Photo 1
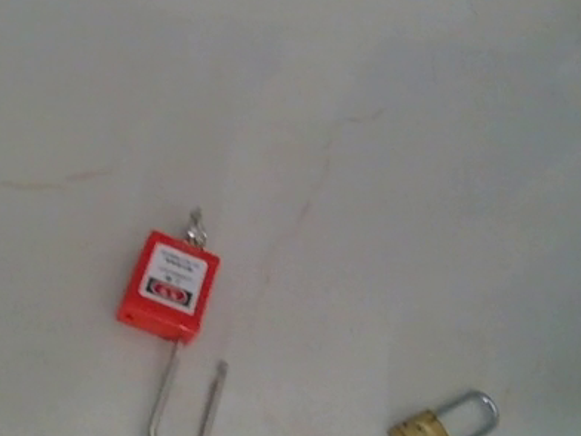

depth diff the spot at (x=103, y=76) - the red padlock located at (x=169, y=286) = 7.9 centimeters
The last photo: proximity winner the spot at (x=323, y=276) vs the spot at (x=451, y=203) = the spot at (x=323, y=276)
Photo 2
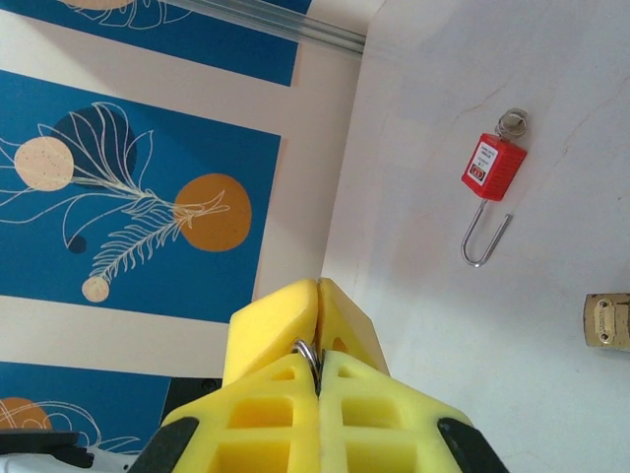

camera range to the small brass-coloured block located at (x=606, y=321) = 20.6 centimeters
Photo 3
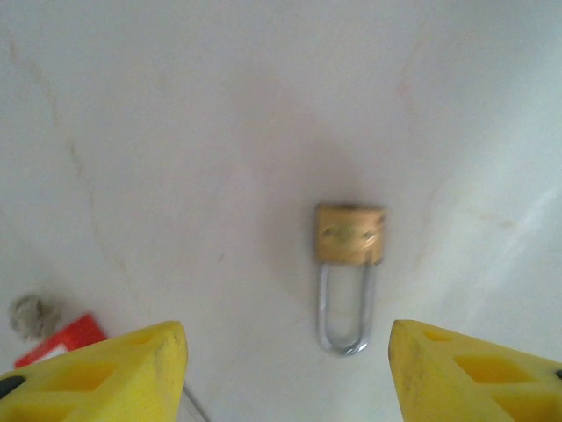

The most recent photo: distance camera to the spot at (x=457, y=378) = 6.2 centimeters
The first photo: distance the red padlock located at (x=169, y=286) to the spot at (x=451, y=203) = 23.5 centimeters
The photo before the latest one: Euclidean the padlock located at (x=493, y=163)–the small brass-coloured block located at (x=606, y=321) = 14.6 centimeters
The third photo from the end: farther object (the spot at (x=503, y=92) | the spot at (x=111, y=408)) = the spot at (x=503, y=92)
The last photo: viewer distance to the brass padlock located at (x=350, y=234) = 15.1 centimeters
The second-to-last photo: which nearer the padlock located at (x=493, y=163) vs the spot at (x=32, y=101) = the padlock located at (x=493, y=163)
